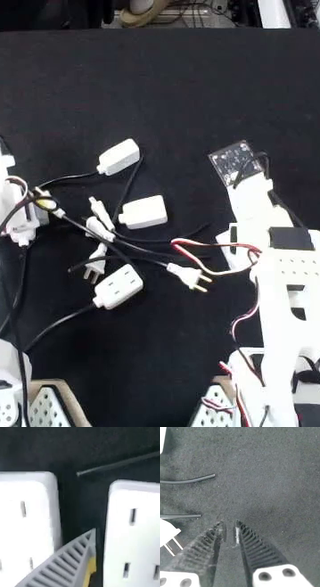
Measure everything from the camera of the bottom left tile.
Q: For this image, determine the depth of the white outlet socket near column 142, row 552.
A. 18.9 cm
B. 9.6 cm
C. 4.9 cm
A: B.
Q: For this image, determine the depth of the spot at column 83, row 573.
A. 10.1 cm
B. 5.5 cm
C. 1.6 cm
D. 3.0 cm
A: A.
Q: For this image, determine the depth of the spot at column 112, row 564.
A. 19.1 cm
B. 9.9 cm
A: B.
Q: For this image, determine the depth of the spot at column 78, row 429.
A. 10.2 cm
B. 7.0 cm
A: A.
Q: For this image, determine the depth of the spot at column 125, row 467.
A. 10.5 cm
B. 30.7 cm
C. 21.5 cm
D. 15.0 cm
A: A.
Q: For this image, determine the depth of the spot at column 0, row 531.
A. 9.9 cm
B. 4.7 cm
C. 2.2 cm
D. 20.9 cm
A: A.
